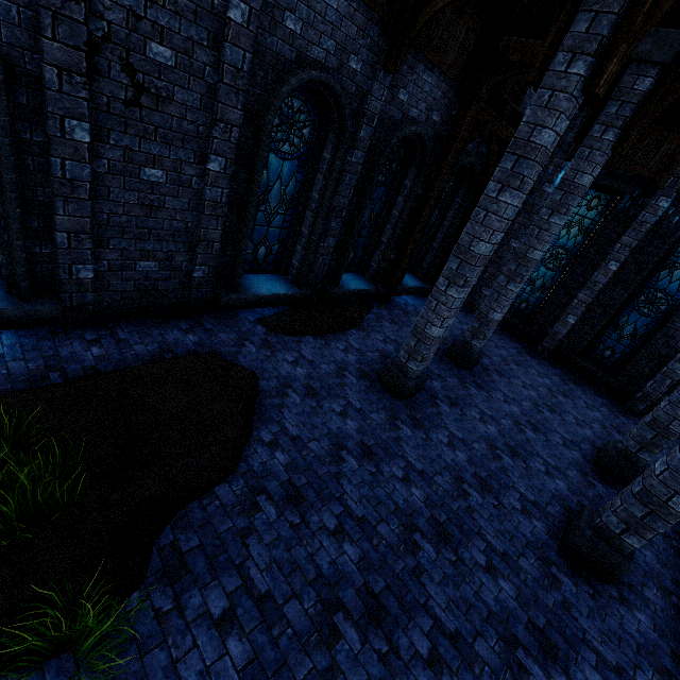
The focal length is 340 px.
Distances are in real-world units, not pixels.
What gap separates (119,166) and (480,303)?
40.1ft

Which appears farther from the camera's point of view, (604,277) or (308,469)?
(604,277)

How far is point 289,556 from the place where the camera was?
3779 millimetres

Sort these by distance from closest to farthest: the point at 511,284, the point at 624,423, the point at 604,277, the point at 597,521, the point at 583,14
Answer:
the point at 583,14 → the point at 597,521 → the point at 511,284 → the point at 624,423 → the point at 604,277

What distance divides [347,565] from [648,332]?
11.8 m

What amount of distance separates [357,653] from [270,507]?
1.67 meters

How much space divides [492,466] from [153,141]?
7.64 metres

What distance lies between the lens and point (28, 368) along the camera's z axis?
4.64 metres

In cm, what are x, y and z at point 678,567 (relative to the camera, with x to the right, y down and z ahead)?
(565, 380, 568)

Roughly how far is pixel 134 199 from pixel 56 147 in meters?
1.04

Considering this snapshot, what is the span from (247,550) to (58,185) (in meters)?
5.12

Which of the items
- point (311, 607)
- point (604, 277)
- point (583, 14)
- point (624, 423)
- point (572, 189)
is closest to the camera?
point (311, 607)

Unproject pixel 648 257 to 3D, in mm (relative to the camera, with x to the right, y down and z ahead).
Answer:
(9114, -2431, 10039)

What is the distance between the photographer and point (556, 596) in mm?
4473

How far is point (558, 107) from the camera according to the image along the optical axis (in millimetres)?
4543

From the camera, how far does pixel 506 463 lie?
6.42 meters

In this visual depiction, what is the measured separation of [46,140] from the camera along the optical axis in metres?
4.18

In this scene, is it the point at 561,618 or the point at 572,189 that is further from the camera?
the point at 572,189

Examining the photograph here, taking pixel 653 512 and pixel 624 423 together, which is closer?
pixel 653 512

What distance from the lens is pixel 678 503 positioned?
14.0ft

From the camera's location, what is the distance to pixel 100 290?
18.3 feet

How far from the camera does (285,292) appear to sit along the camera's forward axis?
790 centimetres

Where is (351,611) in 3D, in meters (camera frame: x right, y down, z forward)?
(0.12, 2.82, 3.54)
